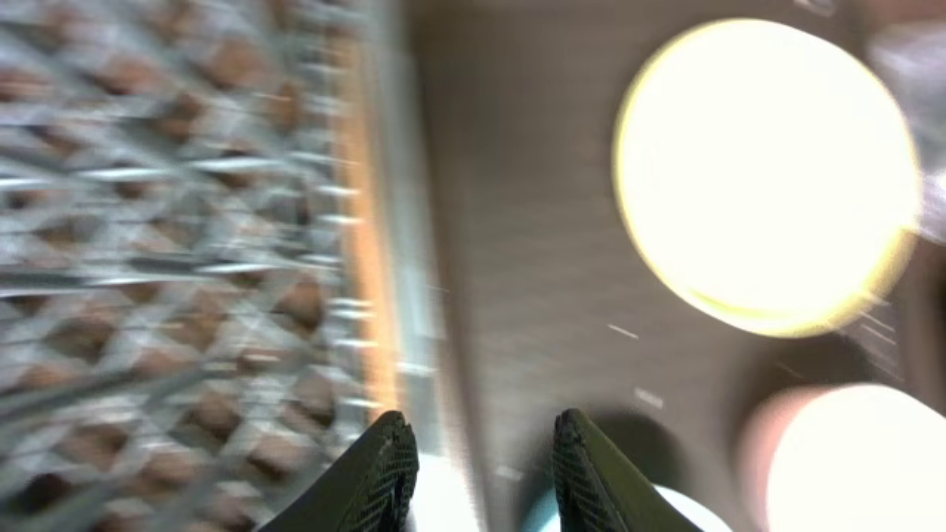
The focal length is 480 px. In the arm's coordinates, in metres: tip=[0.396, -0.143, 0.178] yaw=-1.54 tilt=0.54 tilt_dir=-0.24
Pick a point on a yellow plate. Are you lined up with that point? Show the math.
Yellow plate: at (766, 169)
Going straight down, the gripper lands at: (425, 346)
Offset right in the image ≈ 0.211 m
Offset up in the image ≈ 0.110 m
Image right, in the arm's axes = (cos(yaw), sin(yaw)) = (cos(-1.54), sin(-1.54)) = (0.031, -1.000)
Image up, in the arm's axes = (-sin(yaw), cos(yaw)) = (1.000, 0.031)
Move = offset right × image right + offset up × image up = 0.211 × (0.031, -1.000) + 0.110 × (1.000, 0.031) = (0.117, -0.208) m
Target = tip + move = (0.396, -0.143) + (0.117, -0.208) = (0.513, -0.351) m
Distance to move = √(0.117² + (-0.208)²) = 0.239 m
Lined up (within 0.02 m)? 0.239 ≥ 0.02, so no
